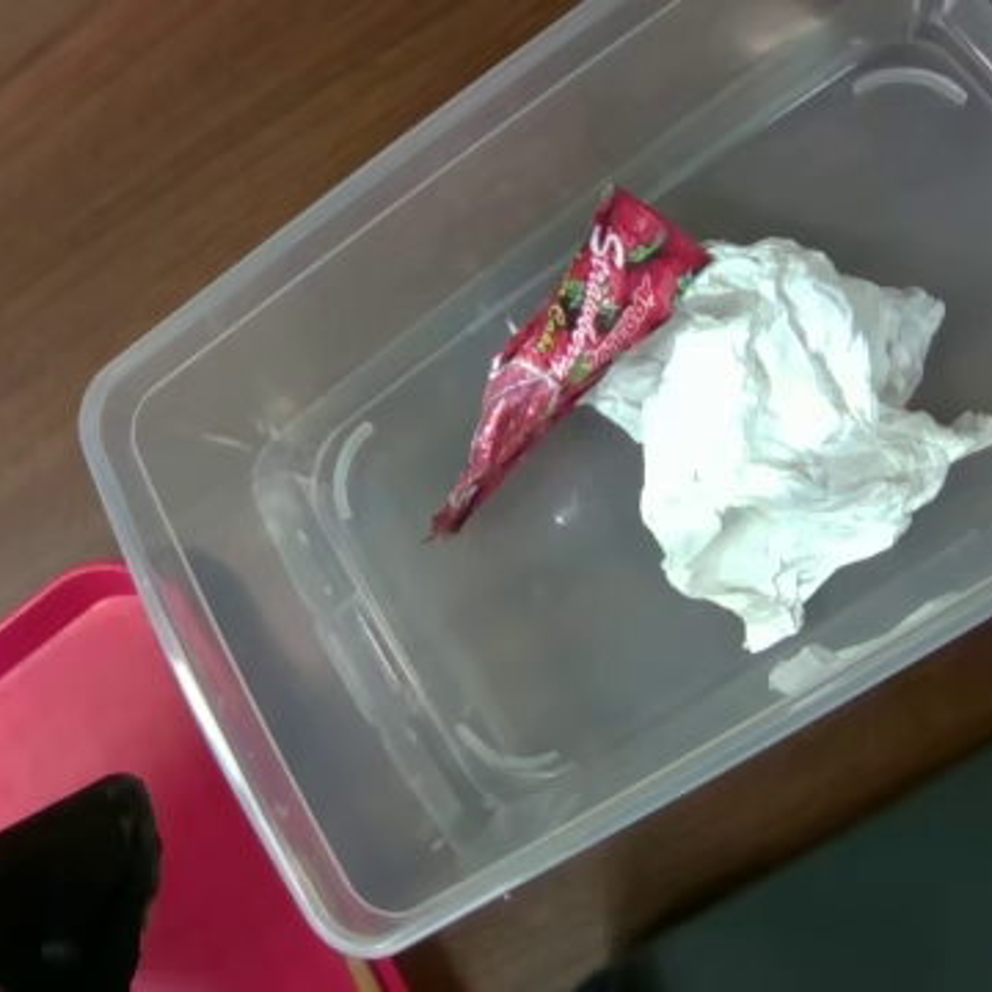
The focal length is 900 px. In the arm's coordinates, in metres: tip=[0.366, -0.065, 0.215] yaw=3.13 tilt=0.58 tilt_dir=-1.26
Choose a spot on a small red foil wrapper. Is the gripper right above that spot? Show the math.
Small red foil wrapper: at (637, 260)
Where the gripper would land: (719, 669)
Error right in the picture ≈ -0.023 m
Error up in the picture ≈ 0.135 m
Picture right, in the arm's axes = (cos(yaw), sin(yaw)) = (cos(3.13), sin(3.13)) = (-1.000, 0.012)
Picture up, in the arm's axes = (-sin(yaw), cos(yaw)) = (-0.012, -1.000)
Move = error right × picture right + error up × picture up = -0.023 × (-1.000, 0.012) + 0.135 × (-0.012, -1.000) = (0.021, -0.135) m
Goal = tip + move = (0.366, -0.065) + (0.021, -0.135) = (0.387, -0.200) m
Length of the move = √(0.021² + (-0.135)²) = 0.137 m
Lined up (within 0.02 m)? 0.137 ≥ 0.02, so no
